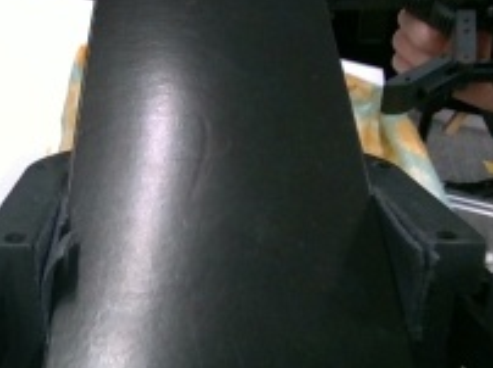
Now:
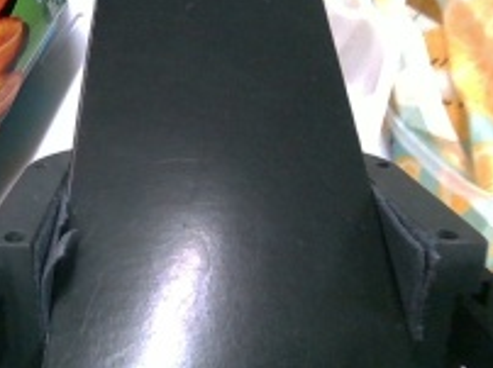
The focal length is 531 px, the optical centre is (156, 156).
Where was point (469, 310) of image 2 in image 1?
on the gripper
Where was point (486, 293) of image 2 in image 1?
on the gripper
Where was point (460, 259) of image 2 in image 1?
on the gripper
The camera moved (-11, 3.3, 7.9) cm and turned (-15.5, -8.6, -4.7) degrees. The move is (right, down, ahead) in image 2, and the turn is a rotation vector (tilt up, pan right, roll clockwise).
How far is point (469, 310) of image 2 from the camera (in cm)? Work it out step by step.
Match in image 1: it moves with the camera, so can't triangulate
Depth by eye ~ 6.8 cm
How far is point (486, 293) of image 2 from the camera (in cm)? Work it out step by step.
Match in image 1: it moves with the camera, so can't triangulate
Depth by eye ~ 7.0 cm
